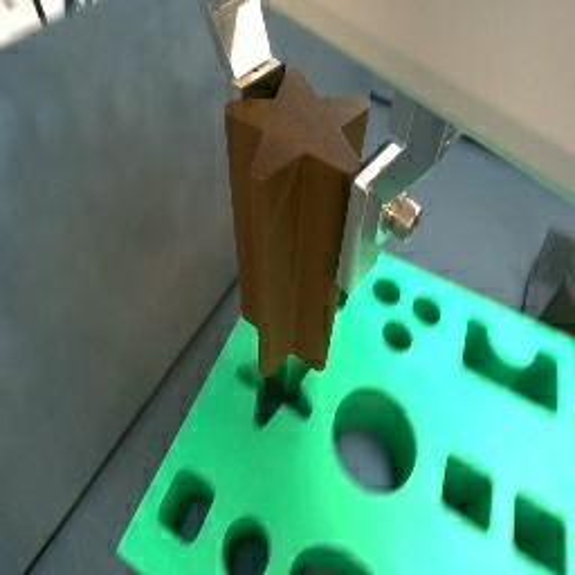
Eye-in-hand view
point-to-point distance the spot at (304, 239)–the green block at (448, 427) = 6.3 inches
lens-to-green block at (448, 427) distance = 8.9 inches
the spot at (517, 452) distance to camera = 8.6 inches
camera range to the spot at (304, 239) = 5.2 inches
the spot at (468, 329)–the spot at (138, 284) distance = 10.3 inches
